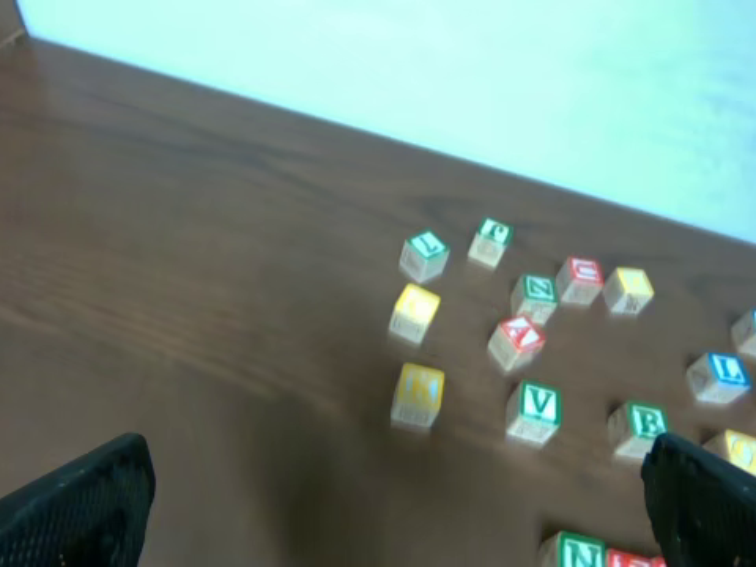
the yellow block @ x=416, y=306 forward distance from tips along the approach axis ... 28.1 centimetres
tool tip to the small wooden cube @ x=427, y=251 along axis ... 33.7 centimetres
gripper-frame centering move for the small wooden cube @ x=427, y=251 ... 2.8 centimetres right; 9.6 centimetres down
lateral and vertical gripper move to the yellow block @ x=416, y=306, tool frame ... 1.7 centimetres right; 12.0 centimetres down
